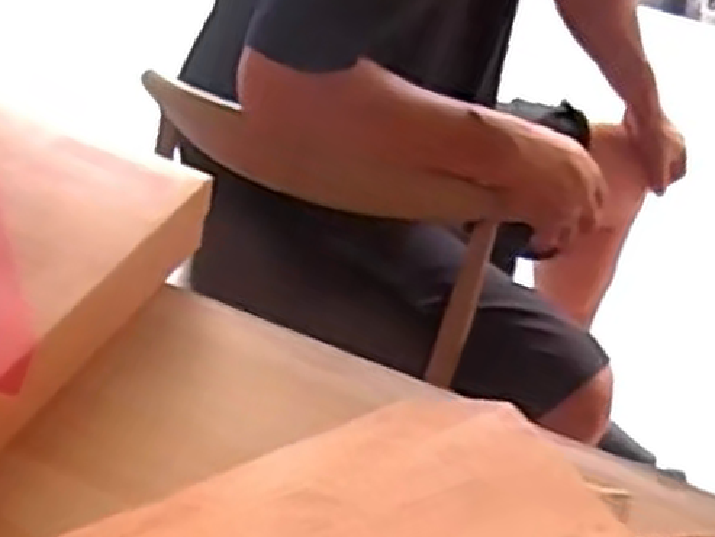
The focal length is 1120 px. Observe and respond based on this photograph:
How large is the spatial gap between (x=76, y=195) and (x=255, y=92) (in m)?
0.337

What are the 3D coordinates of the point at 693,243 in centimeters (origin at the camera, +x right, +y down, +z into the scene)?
(70.1, -4.7, 252.4)

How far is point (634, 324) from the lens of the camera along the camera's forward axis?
212.1 cm

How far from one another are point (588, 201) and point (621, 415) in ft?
2.716

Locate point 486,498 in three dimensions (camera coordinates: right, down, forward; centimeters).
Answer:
(6.7, 12.3, 60.4)

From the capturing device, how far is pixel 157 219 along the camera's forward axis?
2.435 ft

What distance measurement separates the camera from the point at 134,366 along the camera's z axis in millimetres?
698

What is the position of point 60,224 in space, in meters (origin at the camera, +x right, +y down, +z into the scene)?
(-0.193, -0.029, 0.708)

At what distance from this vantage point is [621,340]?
2.059m

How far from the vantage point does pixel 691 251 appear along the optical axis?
2.480m

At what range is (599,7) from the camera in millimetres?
1467

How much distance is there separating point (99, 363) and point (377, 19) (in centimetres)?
47.4

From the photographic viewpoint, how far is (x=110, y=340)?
0.711 meters

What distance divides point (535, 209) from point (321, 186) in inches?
8.02

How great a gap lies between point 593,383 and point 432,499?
25.96 inches

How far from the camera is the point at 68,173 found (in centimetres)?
75.5

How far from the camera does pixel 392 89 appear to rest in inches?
40.66
